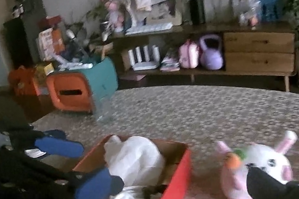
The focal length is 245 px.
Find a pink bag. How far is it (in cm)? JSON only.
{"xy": [188, 54], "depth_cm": 176.2}
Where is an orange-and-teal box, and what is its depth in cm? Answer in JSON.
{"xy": [80, 90], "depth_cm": 65.5}
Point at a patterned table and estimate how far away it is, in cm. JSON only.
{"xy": [250, 113], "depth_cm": 59.8}
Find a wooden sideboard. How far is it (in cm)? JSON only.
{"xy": [257, 54], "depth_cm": 159.1}
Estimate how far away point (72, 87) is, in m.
0.658
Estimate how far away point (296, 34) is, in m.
1.429
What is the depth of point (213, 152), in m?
0.484
